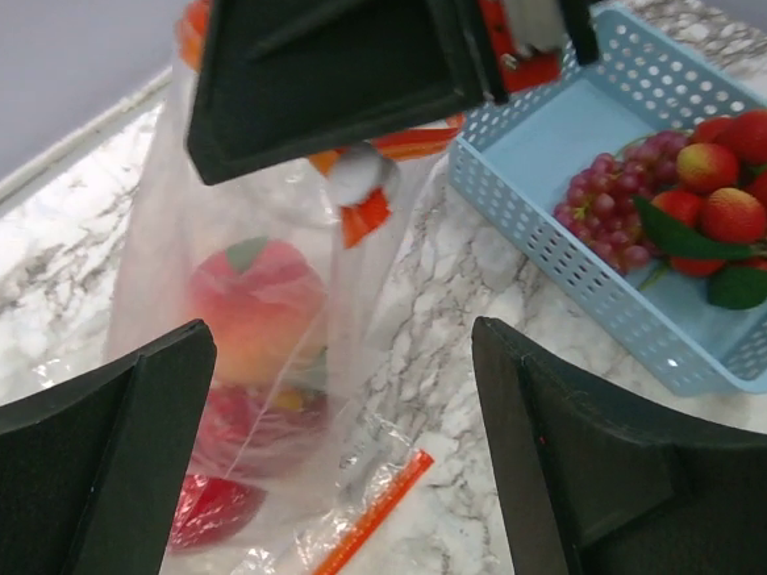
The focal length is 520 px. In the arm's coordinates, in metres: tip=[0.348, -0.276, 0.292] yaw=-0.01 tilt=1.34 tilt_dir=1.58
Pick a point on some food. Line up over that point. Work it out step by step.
Food: at (708, 166)
Spot straight below the gripper: (380, 452)
Gap right in the image ~ 0.244 m
Gap up in the image ~ 0.176 m
Image right, in the arm's axes = (cos(yaw), sin(yaw)) = (cos(-0.01), sin(-0.01)) = (1.000, -0.010)
Image up, in the arm's axes = (-sin(yaw), cos(yaw)) = (0.010, 1.000)
Move = gap right * image right + gap up * image up = 0.244 * (1.000, -0.010) + 0.176 * (0.010, 1.000) = (0.246, 0.174) m
New position = tip + move = (0.348, -0.276) + (0.246, 0.174) = (0.594, -0.102) m
Distance to move = sqrt(0.246**2 + 0.174**2) = 0.301 m
Lined up to begin with (within 0.02 m)? 0.301 >= 0.02, so no
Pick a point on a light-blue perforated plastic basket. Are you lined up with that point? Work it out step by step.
Light-blue perforated plastic basket: at (517, 153)
Spot straight below the gripper: (380, 452)
Gap right in the image ~ 0.138 m
Gap up in the image ~ 0.267 m
Image right, in the arm's axes = (cos(yaw), sin(yaw)) = (cos(-0.01), sin(-0.01)) = (1.000, -0.010)
Image up, in the arm's axes = (-sin(yaw), cos(yaw)) = (0.010, 1.000)
Move = gap right * image right + gap up * image up = 0.138 * (1.000, -0.010) + 0.267 * (0.010, 1.000) = (0.141, 0.266) m
New position = tip + move = (0.348, -0.276) + (0.141, 0.266) = (0.489, -0.010) m
Distance to move = sqrt(0.141**2 + 0.266**2) = 0.301 m
Lined up (within 0.02 m)? 0.301 >= 0.02, so no
